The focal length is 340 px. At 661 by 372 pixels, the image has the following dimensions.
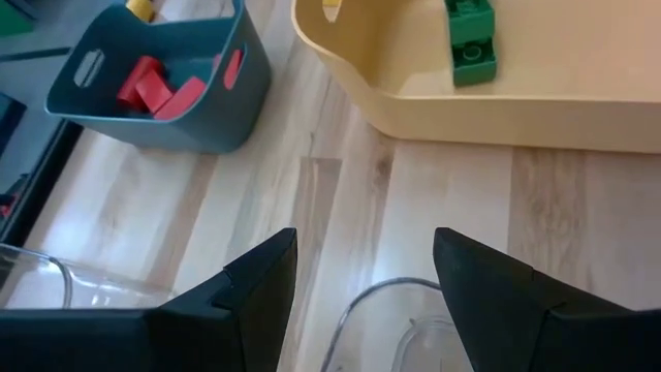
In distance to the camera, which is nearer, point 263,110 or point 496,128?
point 496,128

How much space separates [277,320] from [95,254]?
0.338 meters

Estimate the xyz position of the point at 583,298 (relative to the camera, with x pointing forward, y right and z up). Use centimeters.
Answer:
(6.2, 4.7, -2.1)

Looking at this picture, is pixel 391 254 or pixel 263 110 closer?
pixel 391 254

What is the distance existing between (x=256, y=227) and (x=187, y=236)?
0.073 meters

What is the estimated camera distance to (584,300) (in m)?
0.062

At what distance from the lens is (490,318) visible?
2.94 inches

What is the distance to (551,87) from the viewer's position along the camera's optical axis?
0.250 metres

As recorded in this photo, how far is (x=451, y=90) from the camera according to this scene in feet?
0.906

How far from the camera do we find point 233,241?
11.52 inches

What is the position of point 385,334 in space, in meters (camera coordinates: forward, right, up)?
(0.227, 0.036, -0.099)

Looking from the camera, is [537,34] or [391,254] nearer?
[391,254]

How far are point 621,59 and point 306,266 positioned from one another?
11.02 inches

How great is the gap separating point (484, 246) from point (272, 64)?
0.327 m

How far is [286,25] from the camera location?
1.237 ft

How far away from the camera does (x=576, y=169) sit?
0.746ft

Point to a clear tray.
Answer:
(381, 290)

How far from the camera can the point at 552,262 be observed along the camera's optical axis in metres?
0.212
